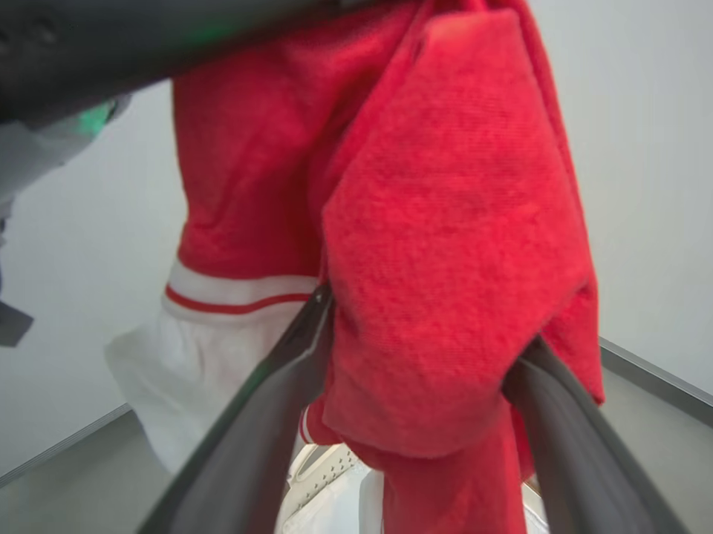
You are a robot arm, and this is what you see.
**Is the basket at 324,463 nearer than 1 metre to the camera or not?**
Yes

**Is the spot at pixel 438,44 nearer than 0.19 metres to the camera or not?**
Yes

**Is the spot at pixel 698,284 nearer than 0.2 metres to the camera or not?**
No

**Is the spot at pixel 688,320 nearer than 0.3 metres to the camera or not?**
No

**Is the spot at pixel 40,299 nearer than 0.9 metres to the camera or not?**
Yes

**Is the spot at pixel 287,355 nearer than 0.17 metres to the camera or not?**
Yes

